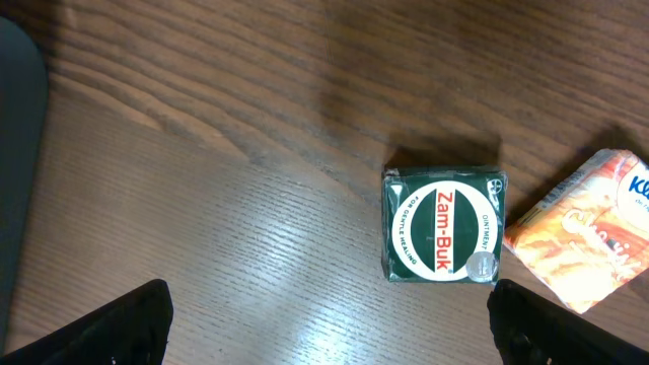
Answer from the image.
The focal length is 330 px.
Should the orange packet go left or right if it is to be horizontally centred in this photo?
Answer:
Left
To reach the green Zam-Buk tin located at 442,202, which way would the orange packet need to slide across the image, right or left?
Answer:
Left
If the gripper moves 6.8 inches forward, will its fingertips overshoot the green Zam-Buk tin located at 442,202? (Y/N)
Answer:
Y
